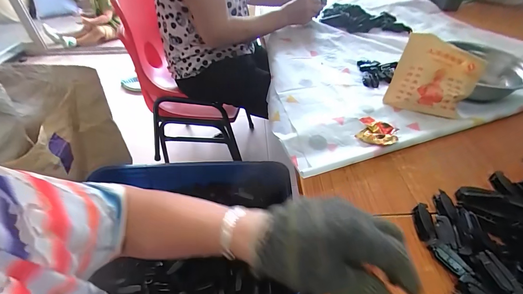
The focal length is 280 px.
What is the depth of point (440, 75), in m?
0.506
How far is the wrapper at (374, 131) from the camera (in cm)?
49.2
